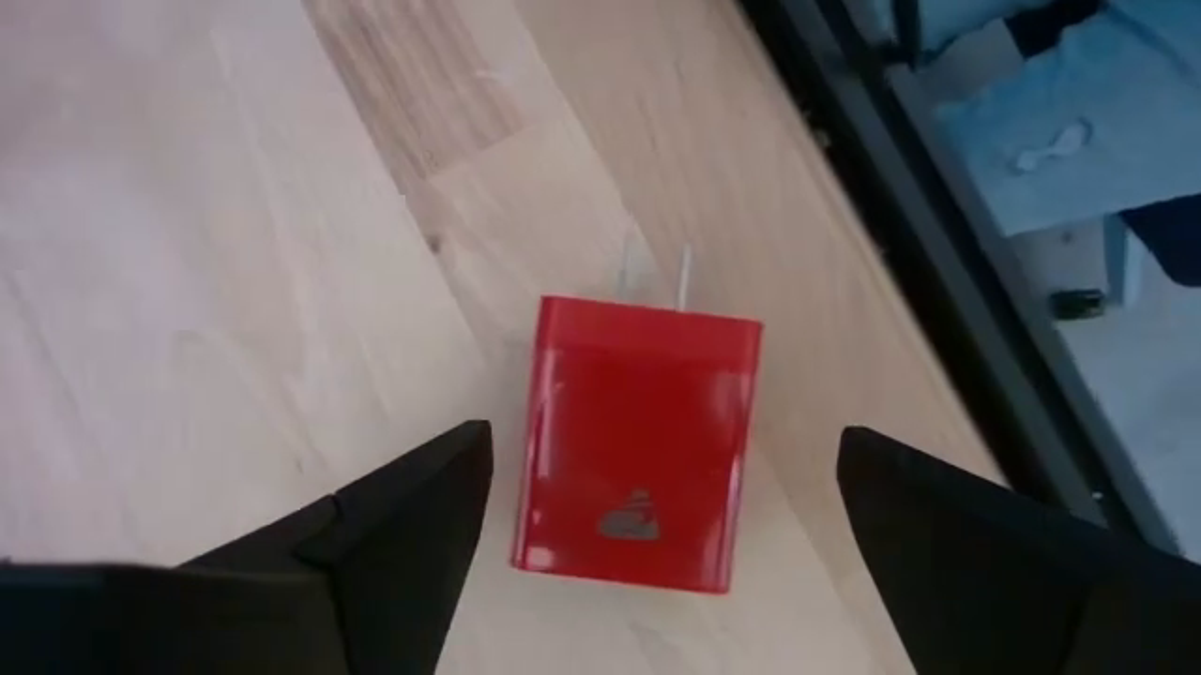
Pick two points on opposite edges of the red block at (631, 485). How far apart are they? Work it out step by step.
True size ≈ 5.4 cm
Opposite edges: (621, 582), (651, 308)
Size in pixels = sqrt((651 - 621)^2 + (582 - 308)^2) = 276 px
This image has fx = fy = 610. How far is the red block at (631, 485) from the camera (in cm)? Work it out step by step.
Distance from the camera = focal length * true size / size in pixels = 610 * 5.4 / 276 = 11.9 cm
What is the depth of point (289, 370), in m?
0.148
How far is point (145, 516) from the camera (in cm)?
14.6
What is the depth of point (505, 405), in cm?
14.8
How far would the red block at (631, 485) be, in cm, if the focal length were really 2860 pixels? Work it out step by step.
Distance from the camera = focal length * true size / size in pixels = 2860 * 5.4 / 276 = 56.0 cm
